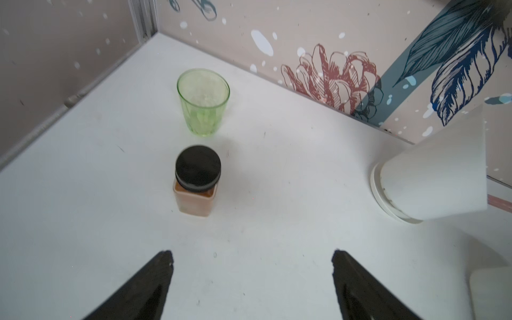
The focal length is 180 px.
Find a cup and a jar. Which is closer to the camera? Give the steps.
Cup: pixel (203, 88), depth ≈ 29.2 cm
Jar: pixel (198, 161), depth ≈ 17.1 cm
Compare the depths: 17.1 < 29.2
Answer: jar
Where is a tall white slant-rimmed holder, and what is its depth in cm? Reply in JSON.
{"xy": [431, 183], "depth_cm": 26.5}
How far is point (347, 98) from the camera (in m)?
0.461
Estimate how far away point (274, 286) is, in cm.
23.2
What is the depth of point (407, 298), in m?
0.269
